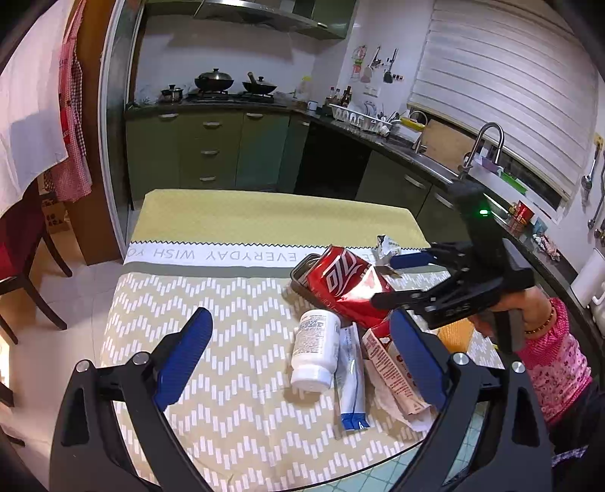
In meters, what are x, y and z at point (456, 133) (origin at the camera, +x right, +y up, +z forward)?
(1.024, 0.760, 1.135)

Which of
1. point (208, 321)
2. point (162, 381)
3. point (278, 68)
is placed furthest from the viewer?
point (278, 68)

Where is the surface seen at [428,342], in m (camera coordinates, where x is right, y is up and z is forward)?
(0.053, -0.039, 0.080)

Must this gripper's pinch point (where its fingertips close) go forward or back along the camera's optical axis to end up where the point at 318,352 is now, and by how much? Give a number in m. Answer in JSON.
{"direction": "forward", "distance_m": 0.077}

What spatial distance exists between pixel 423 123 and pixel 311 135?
2.777 ft

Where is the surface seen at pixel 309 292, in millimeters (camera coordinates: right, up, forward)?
(12, -56, 292)

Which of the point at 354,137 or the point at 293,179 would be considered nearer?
the point at 354,137

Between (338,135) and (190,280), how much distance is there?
1344 mm

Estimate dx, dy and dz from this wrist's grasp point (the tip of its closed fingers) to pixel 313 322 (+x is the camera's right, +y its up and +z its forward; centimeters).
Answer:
(1.4, -4.2, 10.5)

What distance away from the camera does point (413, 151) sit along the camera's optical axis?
4.105 ft

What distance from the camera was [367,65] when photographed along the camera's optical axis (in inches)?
58.92

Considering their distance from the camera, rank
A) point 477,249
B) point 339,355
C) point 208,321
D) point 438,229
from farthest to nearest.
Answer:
point 438,229 > point 339,355 > point 477,249 > point 208,321

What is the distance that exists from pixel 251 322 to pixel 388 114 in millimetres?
1846

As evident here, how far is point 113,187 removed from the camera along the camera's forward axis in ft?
2.94

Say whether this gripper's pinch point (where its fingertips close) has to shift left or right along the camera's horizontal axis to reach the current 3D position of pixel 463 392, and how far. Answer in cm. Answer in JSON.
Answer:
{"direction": "right", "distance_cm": 5.3}

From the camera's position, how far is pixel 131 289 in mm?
248

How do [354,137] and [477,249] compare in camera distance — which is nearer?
[477,249]

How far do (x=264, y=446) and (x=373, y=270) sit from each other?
0.24 m

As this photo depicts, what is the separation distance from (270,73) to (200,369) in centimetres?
241.7

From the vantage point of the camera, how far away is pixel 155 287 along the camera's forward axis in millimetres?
264

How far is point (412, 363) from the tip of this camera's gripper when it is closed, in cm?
6.9

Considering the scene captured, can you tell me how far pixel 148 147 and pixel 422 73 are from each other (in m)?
2.10

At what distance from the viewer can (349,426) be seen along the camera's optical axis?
17.2 centimetres

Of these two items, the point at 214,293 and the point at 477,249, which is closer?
the point at 477,249

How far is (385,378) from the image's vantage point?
0.711 feet

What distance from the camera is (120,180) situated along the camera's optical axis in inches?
42.95

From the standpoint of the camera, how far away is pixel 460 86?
101.4 cm
